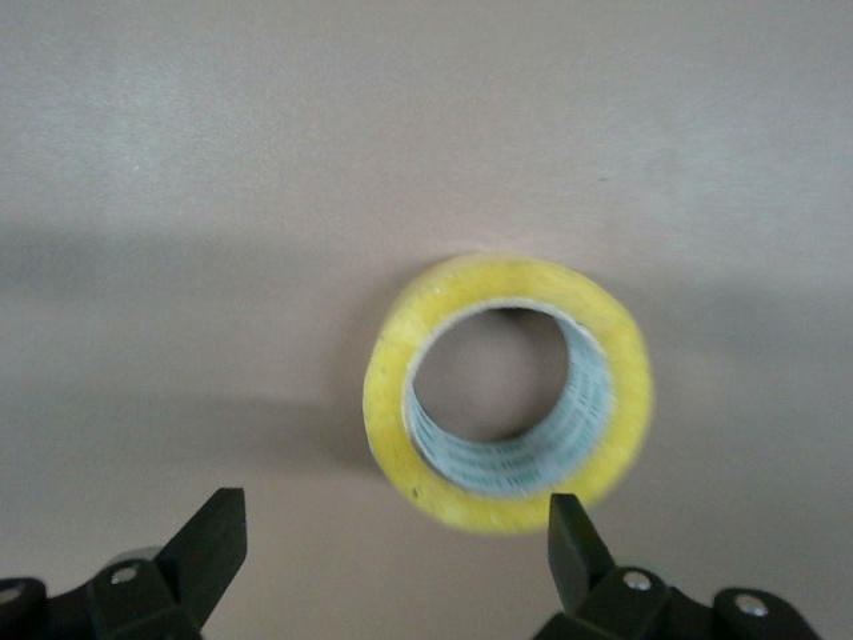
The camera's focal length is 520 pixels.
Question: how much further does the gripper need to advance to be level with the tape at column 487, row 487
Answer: 1.7 in

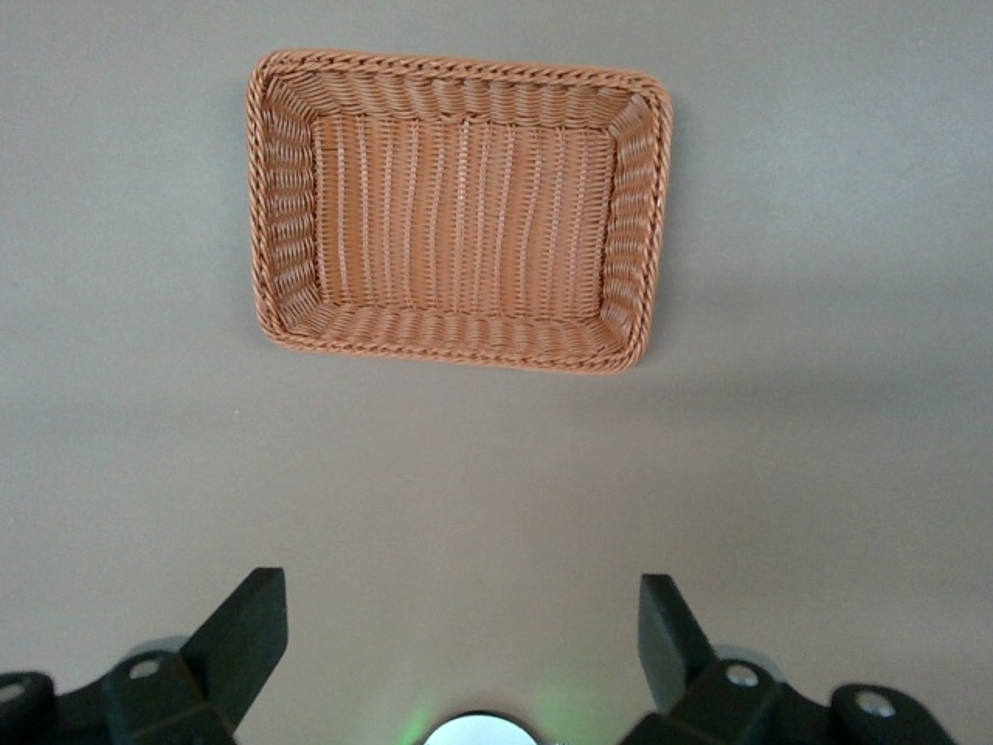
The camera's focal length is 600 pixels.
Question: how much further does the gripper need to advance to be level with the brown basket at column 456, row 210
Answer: 16.1 in

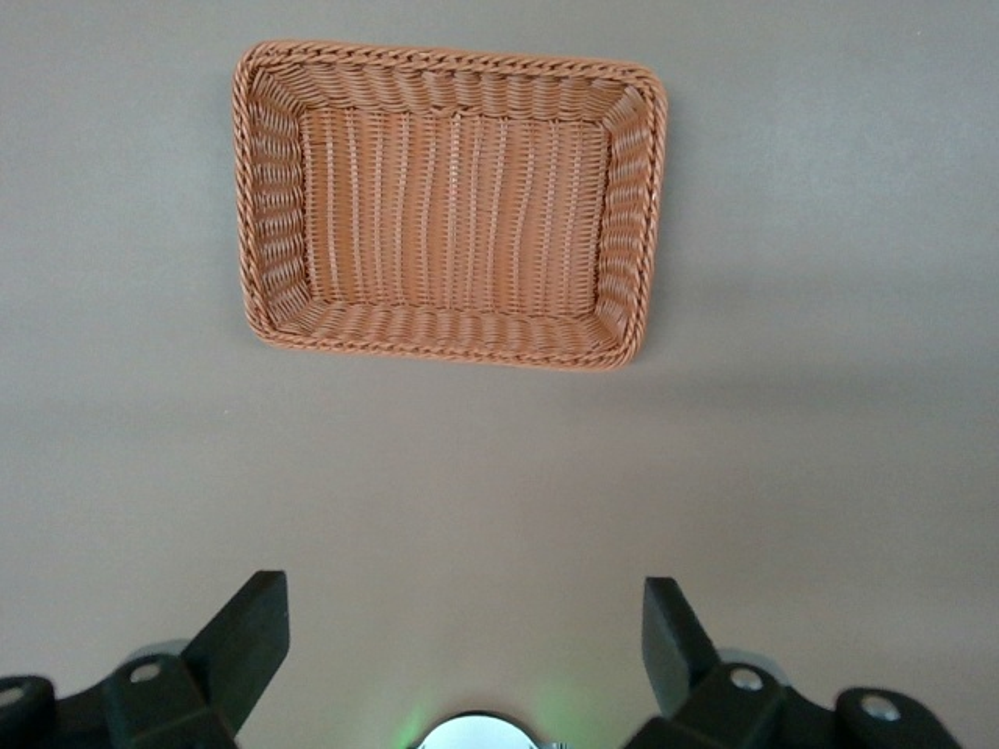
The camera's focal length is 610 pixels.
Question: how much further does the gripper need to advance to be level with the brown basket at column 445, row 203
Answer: 15.8 in

